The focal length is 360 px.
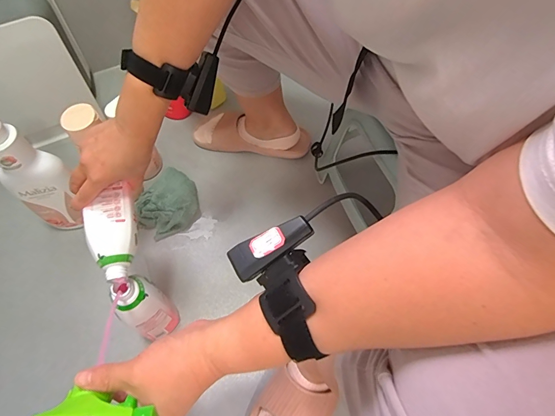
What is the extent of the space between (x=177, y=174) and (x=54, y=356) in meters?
0.385

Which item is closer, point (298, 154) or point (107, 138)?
point (107, 138)

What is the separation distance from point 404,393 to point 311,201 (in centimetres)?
52.2

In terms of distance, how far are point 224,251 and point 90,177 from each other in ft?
1.059

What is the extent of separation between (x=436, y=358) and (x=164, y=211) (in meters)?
0.562

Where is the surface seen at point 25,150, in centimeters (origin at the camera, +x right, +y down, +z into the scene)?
(-37.6, -8.6, 51.0)

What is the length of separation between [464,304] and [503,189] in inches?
2.41

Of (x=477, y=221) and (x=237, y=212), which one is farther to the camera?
(x=237, y=212)

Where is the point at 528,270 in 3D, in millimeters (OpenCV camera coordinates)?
(119, 30, 184)

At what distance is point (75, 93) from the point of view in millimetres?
715

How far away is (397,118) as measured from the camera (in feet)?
1.219

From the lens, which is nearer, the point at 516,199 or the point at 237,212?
the point at 516,199

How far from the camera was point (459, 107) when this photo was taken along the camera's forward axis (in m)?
0.223

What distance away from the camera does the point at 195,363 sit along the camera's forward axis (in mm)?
259

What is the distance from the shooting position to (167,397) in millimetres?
255

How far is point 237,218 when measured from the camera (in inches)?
28.33

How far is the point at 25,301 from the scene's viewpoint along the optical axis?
2.071 ft

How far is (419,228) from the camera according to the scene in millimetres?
221

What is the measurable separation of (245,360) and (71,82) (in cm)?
69.3

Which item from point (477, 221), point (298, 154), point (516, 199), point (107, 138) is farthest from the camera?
point (298, 154)

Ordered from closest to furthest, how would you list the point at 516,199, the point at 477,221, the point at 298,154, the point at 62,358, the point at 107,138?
1. the point at 516,199
2. the point at 477,221
3. the point at 107,138
4. the point at 62,358
5. the point at 298,154

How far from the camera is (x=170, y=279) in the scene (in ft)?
2.176

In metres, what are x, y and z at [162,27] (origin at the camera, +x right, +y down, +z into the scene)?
(-0.112, -0.174, 0.341)
